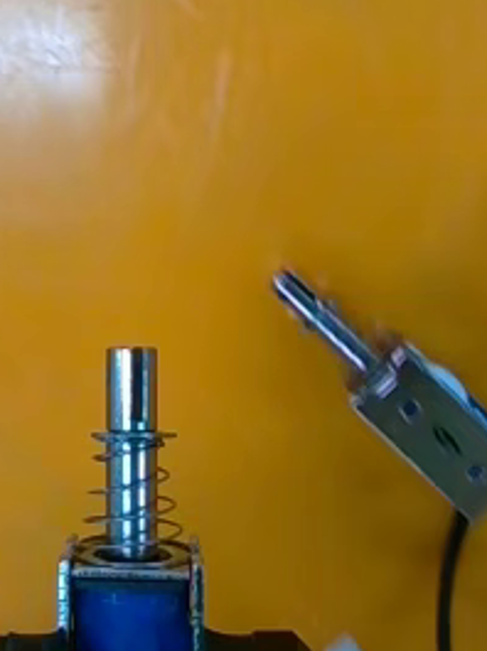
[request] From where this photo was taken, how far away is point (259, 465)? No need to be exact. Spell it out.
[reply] Eighteen centimetres
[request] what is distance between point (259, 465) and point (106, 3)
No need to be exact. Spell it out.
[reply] Nine centimetres
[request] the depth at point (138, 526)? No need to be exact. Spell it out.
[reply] Ten centimetres
